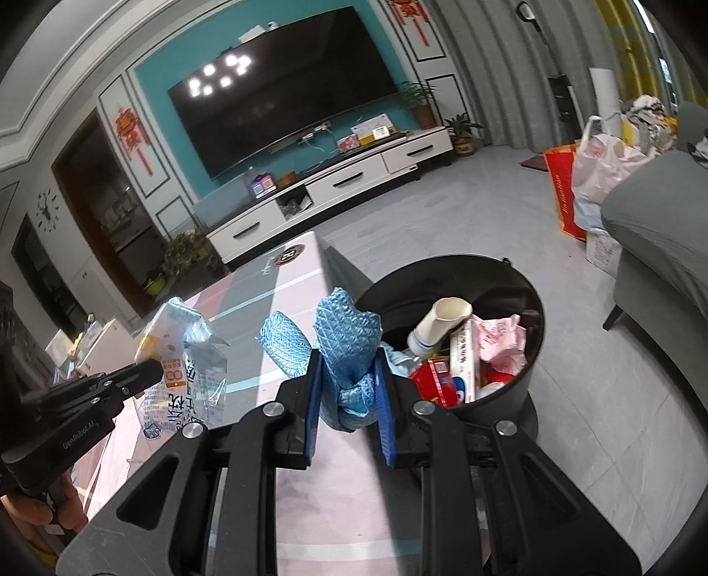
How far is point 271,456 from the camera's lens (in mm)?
60

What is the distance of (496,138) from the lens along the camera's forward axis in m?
1.997

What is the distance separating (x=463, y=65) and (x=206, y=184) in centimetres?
250.6

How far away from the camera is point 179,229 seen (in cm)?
205.2

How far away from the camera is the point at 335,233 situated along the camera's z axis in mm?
1771

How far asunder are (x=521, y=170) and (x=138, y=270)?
411.5cm

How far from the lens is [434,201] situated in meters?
1.565

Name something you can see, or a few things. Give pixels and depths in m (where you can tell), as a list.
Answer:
- big dark TV (283, 92): 1.666 m
- grey floor (597, 398)
- grey sofa (654, 221)
- white cabinet (336, 186): 1.897 m
- red box (437, 380): 0.265 m
- white tube (437, 323): 0.319 m

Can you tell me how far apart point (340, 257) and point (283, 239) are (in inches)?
56.97

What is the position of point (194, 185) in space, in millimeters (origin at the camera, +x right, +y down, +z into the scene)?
(-1309, -861, 1906)

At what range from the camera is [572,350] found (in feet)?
1.733

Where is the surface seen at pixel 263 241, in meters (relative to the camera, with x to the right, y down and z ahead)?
(-0.662, -0.355, 2.000)

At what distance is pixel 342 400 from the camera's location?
0.111 metres

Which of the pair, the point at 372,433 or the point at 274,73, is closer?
the point at 372,433

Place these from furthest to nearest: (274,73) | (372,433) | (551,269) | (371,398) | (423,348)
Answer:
1. (274,73)
2. (551,269)
3. (423,348)
4. (372,433)
5. (371,398)

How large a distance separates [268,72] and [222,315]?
80.63 inches

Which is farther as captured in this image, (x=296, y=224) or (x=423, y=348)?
(x=296, y=224)

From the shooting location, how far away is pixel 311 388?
0.292 ft
